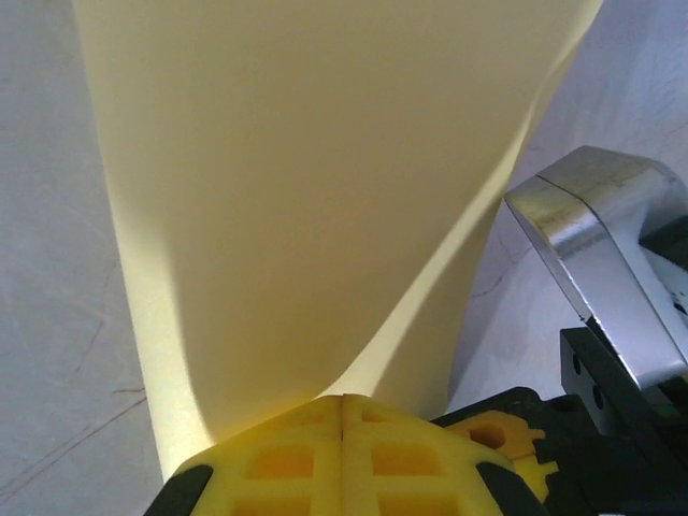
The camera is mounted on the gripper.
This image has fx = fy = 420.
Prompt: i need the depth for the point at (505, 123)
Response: It's roughly 10.9 centimeters from the lens.

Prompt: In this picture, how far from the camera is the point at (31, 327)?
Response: Its depth is about 6.5 centimeters.

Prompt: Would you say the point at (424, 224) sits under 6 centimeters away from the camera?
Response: no

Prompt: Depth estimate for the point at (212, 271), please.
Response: 7.8 centimeters from the camera.

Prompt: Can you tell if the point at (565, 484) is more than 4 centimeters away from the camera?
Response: yes

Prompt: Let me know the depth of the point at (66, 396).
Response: About 7.0 centimeters from the camera.

